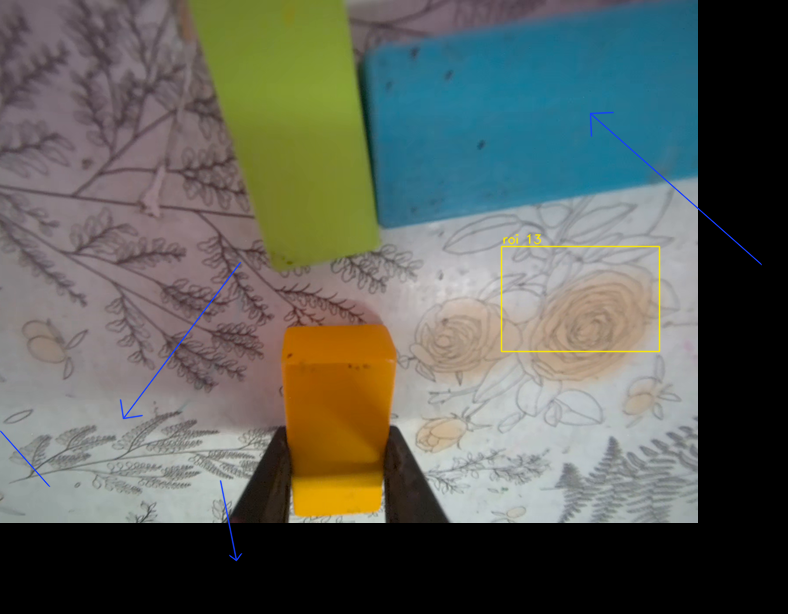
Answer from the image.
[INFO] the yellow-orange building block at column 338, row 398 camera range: 7.3 cm
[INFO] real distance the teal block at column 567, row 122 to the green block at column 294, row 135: 4.9 cm
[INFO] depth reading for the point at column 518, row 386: 9.6 cm
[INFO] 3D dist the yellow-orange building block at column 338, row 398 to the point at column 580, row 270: 7.3 cm
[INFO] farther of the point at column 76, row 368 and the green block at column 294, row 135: The point at column 76, row 368
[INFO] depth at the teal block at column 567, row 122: 5.5 cm
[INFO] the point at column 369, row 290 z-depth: 7.8 cm
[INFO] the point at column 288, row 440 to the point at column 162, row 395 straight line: 4.1 cm
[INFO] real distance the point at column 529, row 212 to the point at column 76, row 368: 12.7 cm
